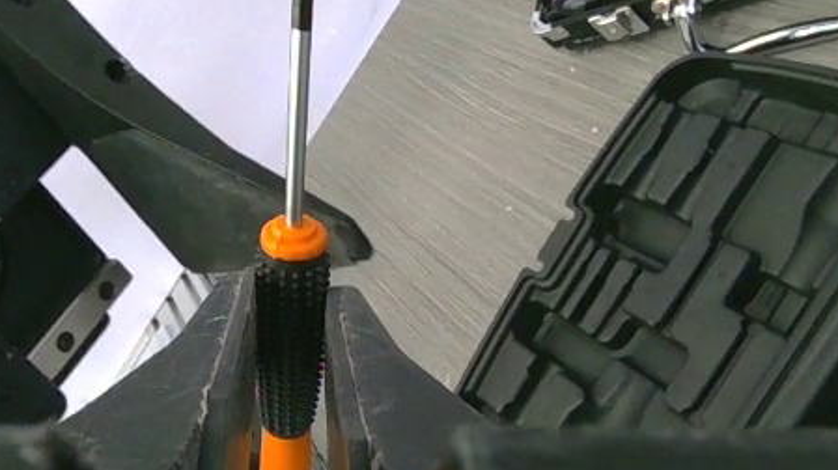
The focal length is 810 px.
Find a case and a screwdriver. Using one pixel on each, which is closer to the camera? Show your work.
Case: at (799, 278), depth ≈ 35.1 cm
Screwdriver: at (293, 241), depth ≈ 13.5 cm
Comparison: 13.5 < 35.1
Closer to the camera: screwdriver
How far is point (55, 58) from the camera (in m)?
0.208
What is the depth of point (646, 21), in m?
0.473
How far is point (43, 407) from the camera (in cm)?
21.5
